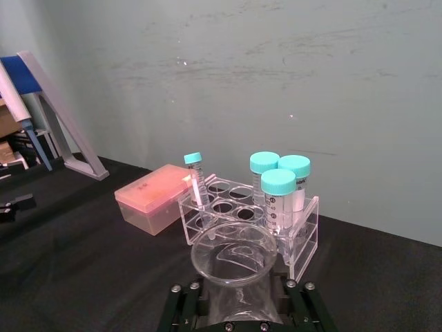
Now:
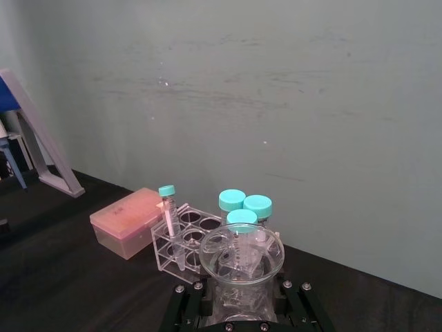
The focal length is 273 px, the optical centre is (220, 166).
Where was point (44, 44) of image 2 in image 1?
[63, 37]
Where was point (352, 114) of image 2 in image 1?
[389, 75]
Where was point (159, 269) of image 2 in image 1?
[188, 243]
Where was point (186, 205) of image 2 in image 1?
[214, 175]
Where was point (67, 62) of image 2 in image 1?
[85, 52]
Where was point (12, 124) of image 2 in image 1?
[38, 120]
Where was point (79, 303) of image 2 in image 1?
[108, 278]
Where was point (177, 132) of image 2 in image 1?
[198, 113]
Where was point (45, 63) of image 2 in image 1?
[65, 56]
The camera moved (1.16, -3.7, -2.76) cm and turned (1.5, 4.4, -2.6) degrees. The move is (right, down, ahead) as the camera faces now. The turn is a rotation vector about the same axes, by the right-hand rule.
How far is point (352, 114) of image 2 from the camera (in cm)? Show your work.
In image 1: (389, 75)
Lens distortion: small
With the camera's turn undone = (389, 75) rotated by (-1.5, -4.4, 2.6) degrees = (364, 93)
Shift in y = 93 - 114 = -21 px
Pixels from centre = 93 - 166 = -73 px
Depth = (focal length · move down - pixels from centre · move ahead) / shift = (273 · (-3.7) - (-73) · (-2.76)) / (-21) = (-1010.1 - 201.48) / (-21) = -1211.58 / (-21) = 57.7 cm
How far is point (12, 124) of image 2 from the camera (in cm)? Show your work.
In image 1: (38, 120)
Lens distortion: small
With the camera's turn undone = (38, 120) rotated by (-1.5, -4.4, 2.6) degrees = (9, 116)
Shift in y = 116 - 124 = -8 px, too small to triangulate
Depth by eye ≈ 149.0 cm
